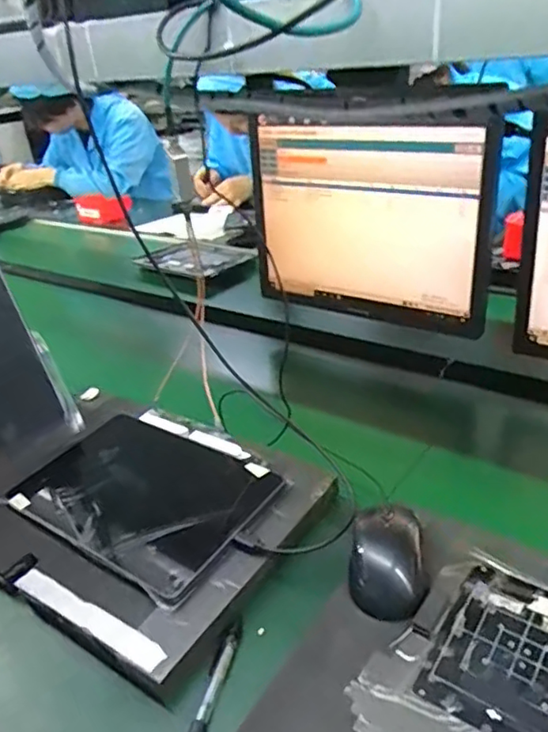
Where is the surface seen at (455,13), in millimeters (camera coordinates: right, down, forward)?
(112, -219, 370)

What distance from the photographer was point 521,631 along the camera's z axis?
0.447 m

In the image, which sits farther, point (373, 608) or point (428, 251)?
point (428, 251)

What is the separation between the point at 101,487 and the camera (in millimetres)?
624

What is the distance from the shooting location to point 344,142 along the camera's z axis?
2.702ft

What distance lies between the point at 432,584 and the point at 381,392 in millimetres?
505

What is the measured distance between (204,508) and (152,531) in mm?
51

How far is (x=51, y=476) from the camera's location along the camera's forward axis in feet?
2.099

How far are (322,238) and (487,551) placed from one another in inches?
20.79

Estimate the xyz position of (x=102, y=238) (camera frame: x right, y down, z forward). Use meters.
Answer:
(-0.453, -0.337, 1.589)

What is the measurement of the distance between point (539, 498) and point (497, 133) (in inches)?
16.23

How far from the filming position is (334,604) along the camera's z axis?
1.586 ft

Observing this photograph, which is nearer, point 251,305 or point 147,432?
point 147,432

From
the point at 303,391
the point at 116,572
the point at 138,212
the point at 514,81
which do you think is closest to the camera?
the point at 514,81

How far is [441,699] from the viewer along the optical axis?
41.1cm

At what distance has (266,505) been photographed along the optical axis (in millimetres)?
577

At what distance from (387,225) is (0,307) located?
55.8cm

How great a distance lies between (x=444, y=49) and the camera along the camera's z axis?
14.97 inches

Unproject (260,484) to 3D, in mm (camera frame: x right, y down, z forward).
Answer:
(-13, 117, 597)

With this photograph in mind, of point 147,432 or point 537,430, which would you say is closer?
point 147,432

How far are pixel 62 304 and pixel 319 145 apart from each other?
0.603m

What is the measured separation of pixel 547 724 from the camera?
0.391m

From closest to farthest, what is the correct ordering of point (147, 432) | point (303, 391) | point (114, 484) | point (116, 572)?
1. point (116, 572)
2. point (114, 484)
3. point (147, 432)
4. point (303, 391)
